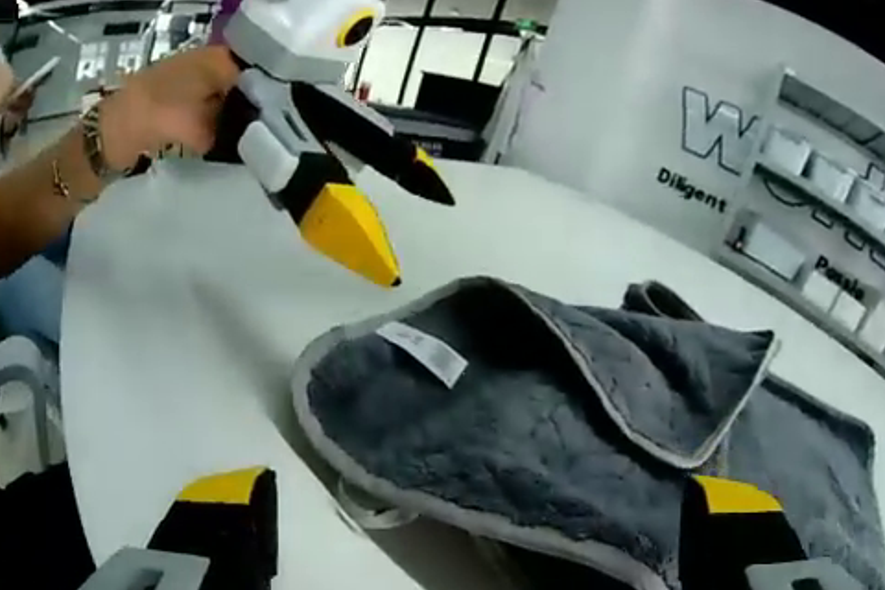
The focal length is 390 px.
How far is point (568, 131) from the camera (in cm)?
253.8
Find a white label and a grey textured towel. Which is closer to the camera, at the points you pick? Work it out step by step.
White label: at (437, 356), depth ≈ 21.6 cm
Grey textured towel: at (561, 448), depth ≈ 16.0 cm
Comparison: 16.0 < 21.6
Closer to the camera: grey textured towel
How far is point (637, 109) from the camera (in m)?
2.31
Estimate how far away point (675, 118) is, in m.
2.21
